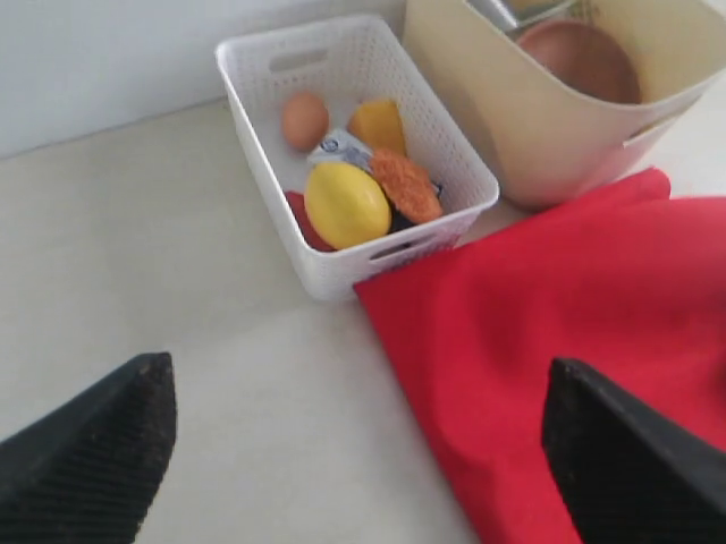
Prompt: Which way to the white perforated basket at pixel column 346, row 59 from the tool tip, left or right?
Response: left

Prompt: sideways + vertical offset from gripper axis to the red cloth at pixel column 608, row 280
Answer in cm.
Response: 19.3cm right, 10.8cm down

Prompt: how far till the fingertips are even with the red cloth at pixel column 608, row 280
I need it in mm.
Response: approx. 303mm

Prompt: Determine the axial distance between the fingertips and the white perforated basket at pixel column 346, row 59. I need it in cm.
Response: approx. 42.6cm

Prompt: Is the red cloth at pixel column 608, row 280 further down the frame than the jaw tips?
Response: no

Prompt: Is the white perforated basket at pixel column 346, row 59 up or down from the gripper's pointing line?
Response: up

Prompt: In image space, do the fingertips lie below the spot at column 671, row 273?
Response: yes

